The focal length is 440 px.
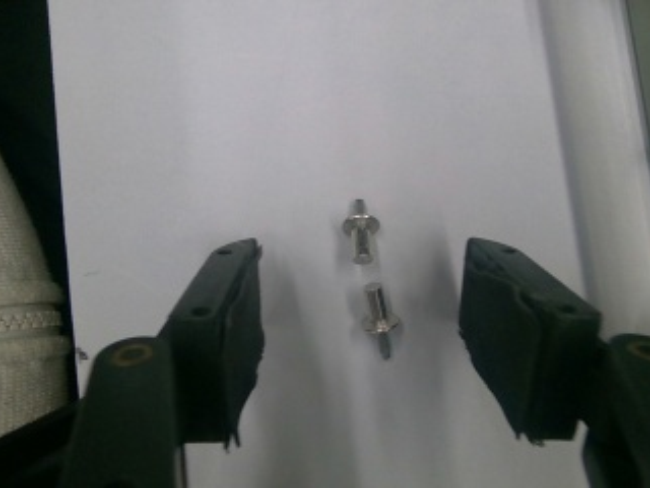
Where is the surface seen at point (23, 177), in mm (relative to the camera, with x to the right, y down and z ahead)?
(-133, -29, 192)

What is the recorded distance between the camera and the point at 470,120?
4.48 inches

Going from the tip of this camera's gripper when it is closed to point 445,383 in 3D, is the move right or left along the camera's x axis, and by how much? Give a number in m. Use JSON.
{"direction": "right", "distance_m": 0.022}

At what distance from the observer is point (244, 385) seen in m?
0.074

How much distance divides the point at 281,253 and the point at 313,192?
17mm

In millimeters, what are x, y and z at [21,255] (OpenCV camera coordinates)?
(-116, 4, 167)

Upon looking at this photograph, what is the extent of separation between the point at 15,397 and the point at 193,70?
0.134 m

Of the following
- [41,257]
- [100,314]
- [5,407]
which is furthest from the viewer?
[41,257]

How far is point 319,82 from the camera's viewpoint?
11.3 cm

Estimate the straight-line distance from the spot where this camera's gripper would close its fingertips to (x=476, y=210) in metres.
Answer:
0.034

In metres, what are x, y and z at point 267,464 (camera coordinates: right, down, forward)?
(-0.014, 0.055, 0.109)

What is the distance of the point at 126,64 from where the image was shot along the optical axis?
0.369 feet

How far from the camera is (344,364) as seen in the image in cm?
11.0

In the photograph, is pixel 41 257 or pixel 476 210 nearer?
pixel 476 210

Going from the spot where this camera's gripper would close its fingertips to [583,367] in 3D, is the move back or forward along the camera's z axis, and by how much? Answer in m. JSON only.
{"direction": "back", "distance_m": 0.047}

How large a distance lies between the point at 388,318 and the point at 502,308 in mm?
37

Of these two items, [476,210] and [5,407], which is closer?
[476,210]

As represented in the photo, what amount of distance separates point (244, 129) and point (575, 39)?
9.0 centimetres

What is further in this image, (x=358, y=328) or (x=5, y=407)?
(x=5, y=407)

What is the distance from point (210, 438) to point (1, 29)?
0.247m

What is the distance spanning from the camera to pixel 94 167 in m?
0.111

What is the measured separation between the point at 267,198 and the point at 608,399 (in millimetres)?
81

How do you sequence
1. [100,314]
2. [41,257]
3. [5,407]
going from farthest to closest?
[41,257], [5,407], [100,314]

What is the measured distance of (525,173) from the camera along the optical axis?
11.4cm

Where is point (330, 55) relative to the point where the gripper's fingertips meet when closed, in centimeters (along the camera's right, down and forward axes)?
(-0.7, -5.5, 0.1)

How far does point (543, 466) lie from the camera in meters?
0.109

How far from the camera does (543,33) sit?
0.115 metres
